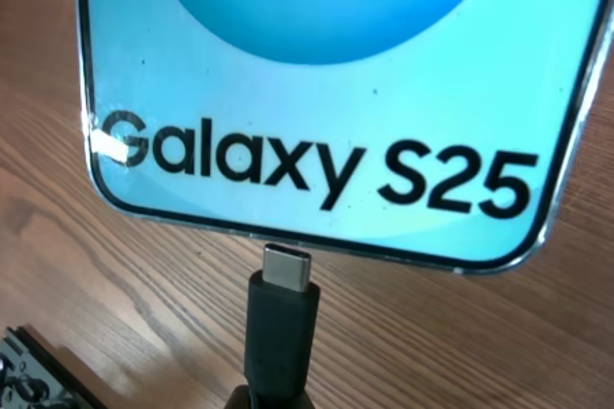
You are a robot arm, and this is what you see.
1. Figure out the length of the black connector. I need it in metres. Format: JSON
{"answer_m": 0.030}
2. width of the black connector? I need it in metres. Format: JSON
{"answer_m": 0.013}
